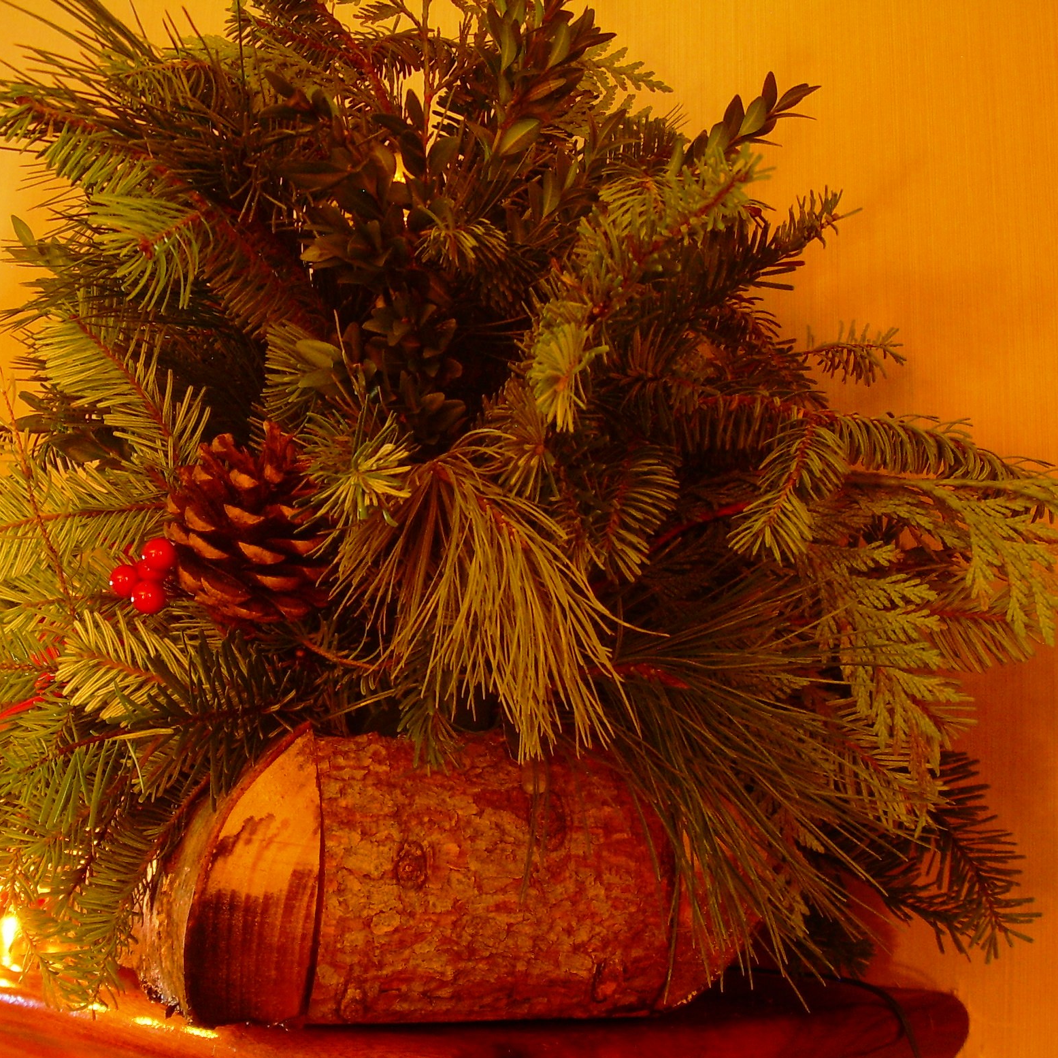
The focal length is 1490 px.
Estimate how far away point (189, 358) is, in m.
0.645
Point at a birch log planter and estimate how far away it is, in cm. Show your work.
Pixel: (417, 894)
Endpoints: (152, 899), (681, 894)
Size in pixels = √((681 − 152)² + (899 − 894)²) = 529 px
Physical size ≈ 18.8 cm
Depth = focal length × physical size ÷ size in pixels = 1490 × 18.8 ÷ 529 = 53.0 cm
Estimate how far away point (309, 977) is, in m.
0.518
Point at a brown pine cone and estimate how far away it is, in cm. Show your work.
Pixel: (247, 532)
Endpoints: (226, 435), (265, 623)
Size in pixels = √((265 − 226)² + (623 − 435)²) = 192 px
Physical size ≈ 7.0 cm
Depth = focal length × physical size ÷ size in pixels = 1490 × 7.0 ÷ 192 = 54.3 cm
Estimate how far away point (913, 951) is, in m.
0.687
